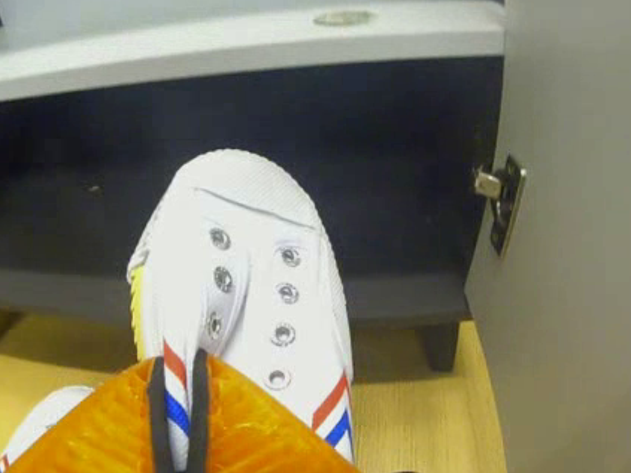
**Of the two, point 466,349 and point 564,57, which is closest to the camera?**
point 564,57

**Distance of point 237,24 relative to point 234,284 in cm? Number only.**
18.7

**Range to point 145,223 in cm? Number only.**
40.0

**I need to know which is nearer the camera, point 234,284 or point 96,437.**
point 96,437

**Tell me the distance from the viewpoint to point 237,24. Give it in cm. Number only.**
25.4

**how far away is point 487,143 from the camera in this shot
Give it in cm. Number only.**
25.7

